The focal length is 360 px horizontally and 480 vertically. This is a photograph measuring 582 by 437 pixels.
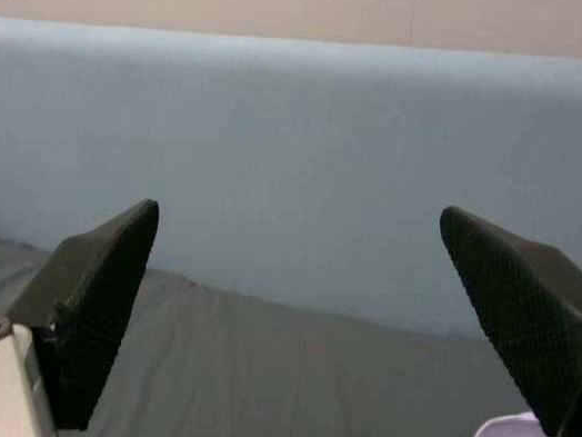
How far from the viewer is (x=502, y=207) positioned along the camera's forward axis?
62.8 cm

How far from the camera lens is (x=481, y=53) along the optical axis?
61.6 centimetres

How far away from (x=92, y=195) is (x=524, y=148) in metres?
0.805

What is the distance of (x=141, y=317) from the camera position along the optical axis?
0.579m

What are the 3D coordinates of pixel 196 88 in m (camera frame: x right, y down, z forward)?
(-0.176, -0.179, 0.654)

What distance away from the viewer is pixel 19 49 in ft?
2.241

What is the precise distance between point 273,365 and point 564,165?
517 millimetres

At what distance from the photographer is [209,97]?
655 millimetres

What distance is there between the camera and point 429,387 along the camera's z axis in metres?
0.534

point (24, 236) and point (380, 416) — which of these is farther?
point (24, 236)

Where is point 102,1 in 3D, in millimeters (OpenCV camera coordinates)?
(-405, -349, 748)

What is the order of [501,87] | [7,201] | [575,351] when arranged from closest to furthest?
1. [575,351]
2. [501,87]
3. [7,201]

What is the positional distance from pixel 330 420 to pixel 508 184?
419 millimetres

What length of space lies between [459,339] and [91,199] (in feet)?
2.431

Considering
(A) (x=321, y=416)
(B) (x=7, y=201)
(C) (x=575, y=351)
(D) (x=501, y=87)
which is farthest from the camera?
(B) (x=7, y=201)

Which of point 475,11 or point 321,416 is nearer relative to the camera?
point 321,416

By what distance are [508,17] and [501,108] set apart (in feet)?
0.532

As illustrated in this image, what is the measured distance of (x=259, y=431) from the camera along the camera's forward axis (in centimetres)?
43.3

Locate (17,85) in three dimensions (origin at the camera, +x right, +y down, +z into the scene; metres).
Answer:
(-0.561, -0.204, 0.701)

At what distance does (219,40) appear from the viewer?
658 mm

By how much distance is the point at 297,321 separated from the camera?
63.6 cm

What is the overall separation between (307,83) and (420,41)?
0.237m

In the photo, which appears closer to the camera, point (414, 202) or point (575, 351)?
point (575, 351)
